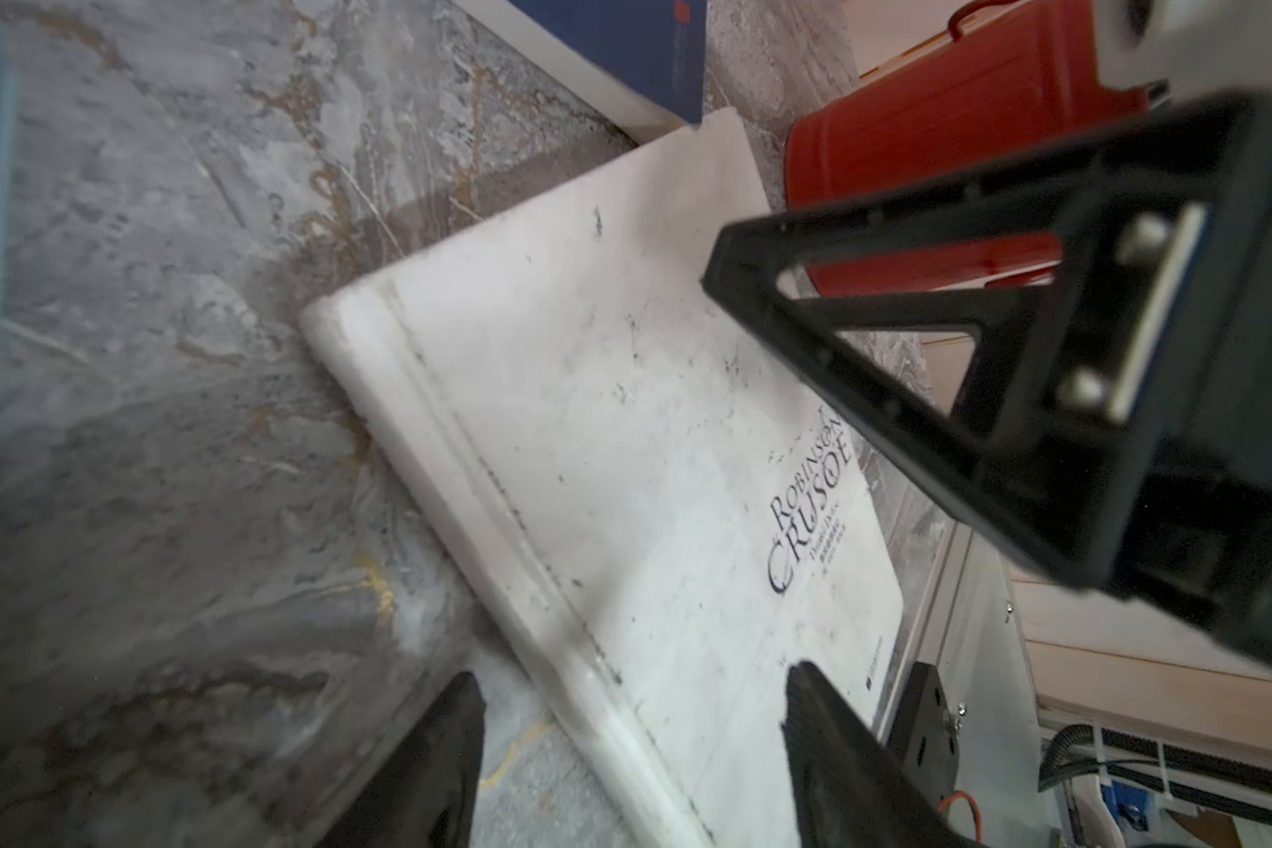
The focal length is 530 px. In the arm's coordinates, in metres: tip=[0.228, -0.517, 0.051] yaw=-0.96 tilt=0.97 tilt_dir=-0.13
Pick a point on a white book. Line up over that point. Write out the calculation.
White book: pixel (630, 471)
Where the gripper would land: (566, 674)
Offset right in the image ≈ 0.017 m
Offset up in the image ≈ 0.038 m
Image right, in the arm's axes = (cos(yaw), sin(yaw)) = (cos(-0.96), sin(-0.96)) = (0.574, -0.819)
Image up, in the arm's axes = (-sin(yaw), cos(yaw)) = (0.819, 0.574)
Move = offset right × image right + offset up × image up = 0.017 × (0.574, -0.819) + 0.038 × (0.819, 0.574) = (0.041, 0.008) m
New position = tip + move = (0.228, -0.517) + (0.041, 0.008) = (0.269, -0.509) m
Length of the move = √(0.041² + 0.008²) = 0.042 m
Already lined up (within 0.02 m)? 0.042 ≥ 0.02, so no
